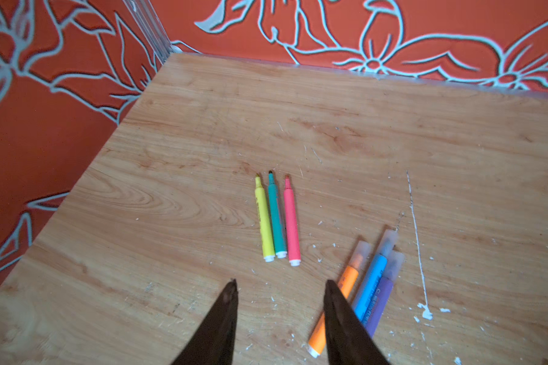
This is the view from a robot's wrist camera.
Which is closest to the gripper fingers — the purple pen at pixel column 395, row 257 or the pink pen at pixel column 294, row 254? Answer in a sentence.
The pink pen — that one's closer.
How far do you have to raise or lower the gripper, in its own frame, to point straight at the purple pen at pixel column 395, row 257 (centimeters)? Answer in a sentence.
Go 11.1 cm down.
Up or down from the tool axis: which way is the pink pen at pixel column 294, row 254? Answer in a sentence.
In the tool frame, pointing straight at the pink pen at pixel column 294, row 254 requires the gripper to move down.
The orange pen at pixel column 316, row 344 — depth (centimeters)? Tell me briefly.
Around 22.2 cm.
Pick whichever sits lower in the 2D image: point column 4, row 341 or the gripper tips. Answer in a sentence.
In the 2D image, point column 4, row 341 appears lower than the gripper tips.
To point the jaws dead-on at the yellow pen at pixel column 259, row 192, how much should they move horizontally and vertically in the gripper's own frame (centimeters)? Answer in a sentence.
Move 2.1 cm to the left and 7.1 cm down.
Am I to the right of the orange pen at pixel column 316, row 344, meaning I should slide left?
no
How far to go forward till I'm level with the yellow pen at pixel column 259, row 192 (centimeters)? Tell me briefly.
20.4 cm forward.
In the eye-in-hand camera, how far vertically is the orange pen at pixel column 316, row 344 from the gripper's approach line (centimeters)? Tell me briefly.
Target offset 16.5 cm down.
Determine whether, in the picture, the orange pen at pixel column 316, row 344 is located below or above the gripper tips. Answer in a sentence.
In the picture, the orange pen at pixel column 316, row 344 is below the gripper tips.
